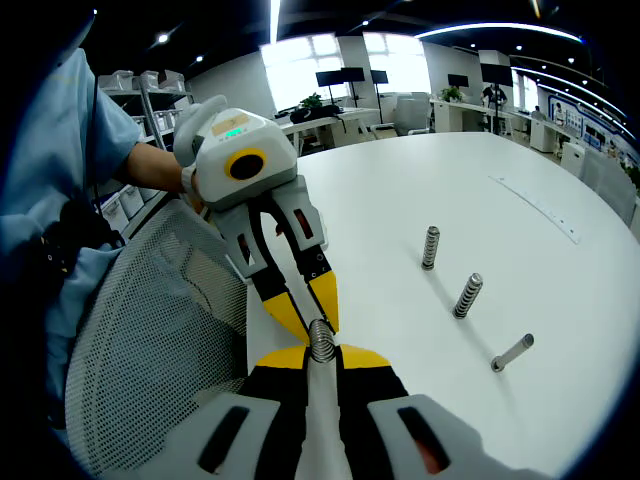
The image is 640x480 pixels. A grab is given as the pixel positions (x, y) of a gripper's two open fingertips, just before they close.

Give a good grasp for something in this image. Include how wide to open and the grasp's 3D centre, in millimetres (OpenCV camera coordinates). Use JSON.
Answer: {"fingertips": [[454, 302], [479, 292]], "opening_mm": 34, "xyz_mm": [143, 51, 171]}

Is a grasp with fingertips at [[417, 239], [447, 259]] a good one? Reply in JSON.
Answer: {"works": true}

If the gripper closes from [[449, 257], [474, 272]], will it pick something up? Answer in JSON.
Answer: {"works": false, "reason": "misses"}

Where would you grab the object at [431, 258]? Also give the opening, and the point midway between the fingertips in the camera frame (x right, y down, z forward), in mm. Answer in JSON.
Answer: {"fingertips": [[417, 245], [445, 253]], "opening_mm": 36, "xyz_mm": [128, 3, 230]}

